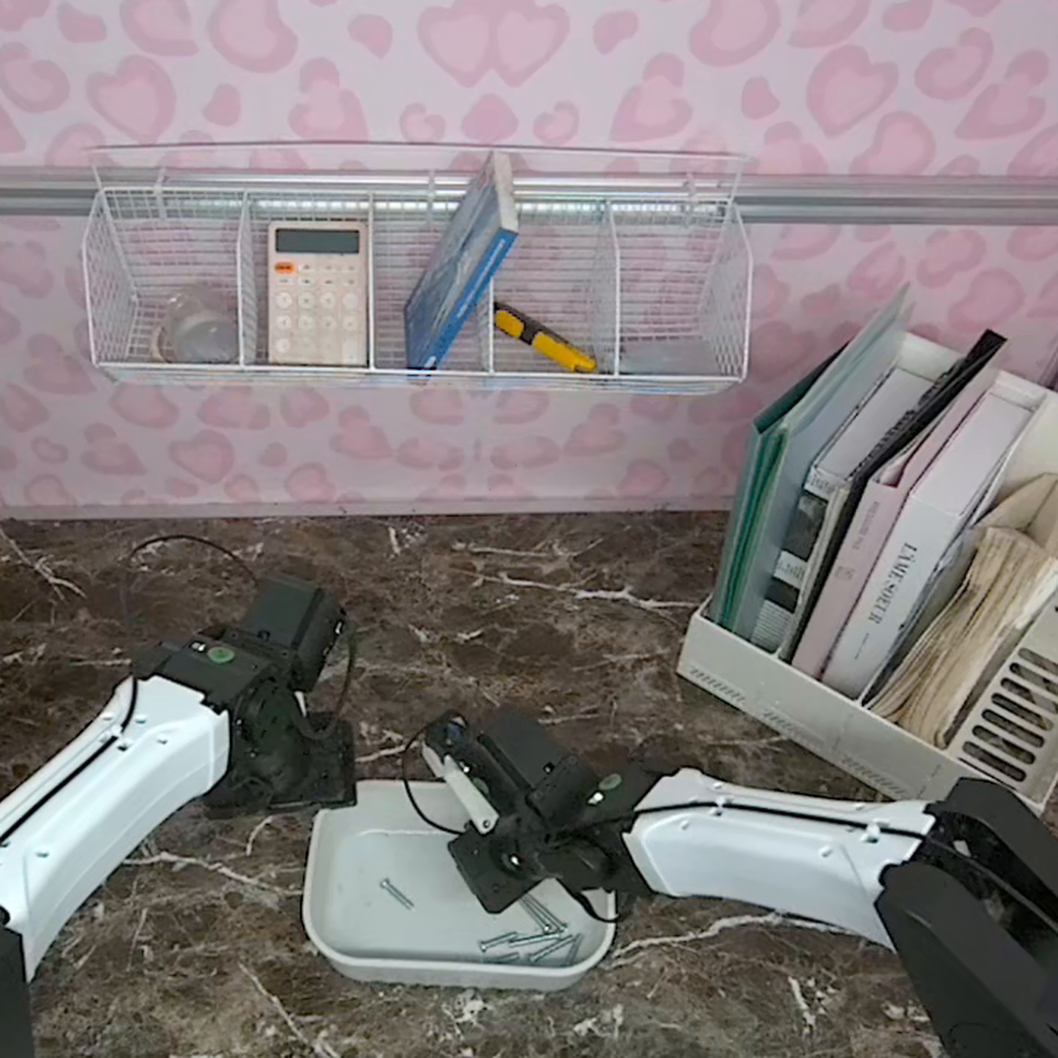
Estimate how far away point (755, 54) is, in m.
0.904
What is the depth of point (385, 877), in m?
0.946
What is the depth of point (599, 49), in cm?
90.4
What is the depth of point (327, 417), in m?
1.185
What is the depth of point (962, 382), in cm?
88.8
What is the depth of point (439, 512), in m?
1.234
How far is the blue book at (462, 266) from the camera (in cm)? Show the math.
Actual size ≈ 19.1 cm
Edge pixels: (407, 359), (516, 172)
Apparent size = √((516 - 407)² + (359 - 172)²) = 216 px
Focal length ≈ 1100 px
Depth = focal length × actual size / apparent size = 1100 × 19.1 / 216 = 97.3 cm
